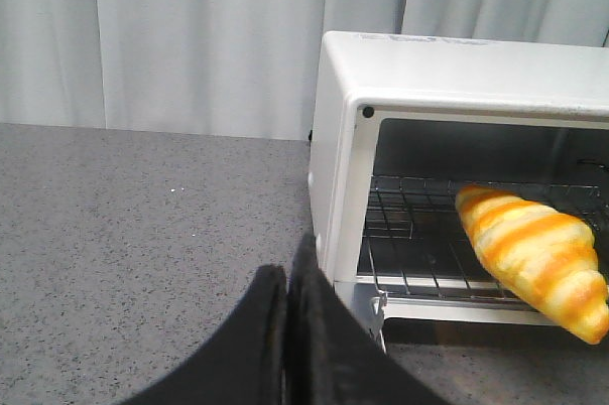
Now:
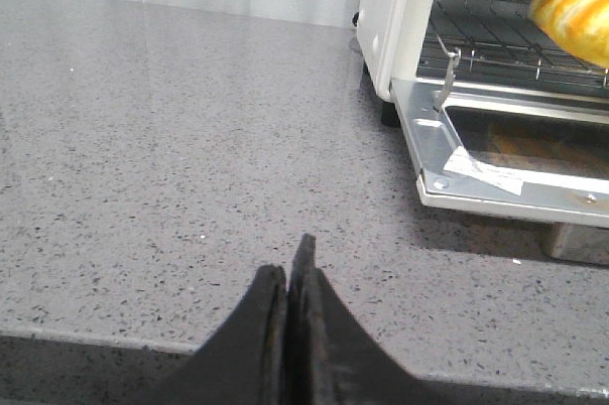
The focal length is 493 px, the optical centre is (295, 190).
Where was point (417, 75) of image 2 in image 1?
[357, 273]
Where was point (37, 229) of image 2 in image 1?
out of view
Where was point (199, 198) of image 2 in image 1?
out of view
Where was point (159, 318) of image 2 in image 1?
out of view
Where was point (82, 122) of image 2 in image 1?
[47, 358]
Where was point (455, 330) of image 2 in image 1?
out of view
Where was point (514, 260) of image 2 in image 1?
out of view
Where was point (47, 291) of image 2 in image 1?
out of view
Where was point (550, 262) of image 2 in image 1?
out of view
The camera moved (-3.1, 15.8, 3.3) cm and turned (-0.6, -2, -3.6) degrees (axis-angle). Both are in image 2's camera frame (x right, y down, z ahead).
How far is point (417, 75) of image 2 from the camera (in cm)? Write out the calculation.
Same point in image 1: (357, 273)
Lens distortion: small
Corrected for the turn = (357, 273) rotated by (0.6, 2, 3.6) degrees = (369, 272)
Shift in y = 272 - 75 = 197 px
Pixels from centre = 272 - 190 = 82 px
Depth = (focal length * move down - pixels from centre * move ahead) / shift = (493 * 15.8 - 82 * 3.3) / 197 = (7789.4 - 270.6) / 197 = 7518.8 / 197 = 38.2 cm
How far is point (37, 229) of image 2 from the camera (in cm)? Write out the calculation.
Same point in image 1: out of view, so can't triangulate
Depth ≈ 23.6 cm
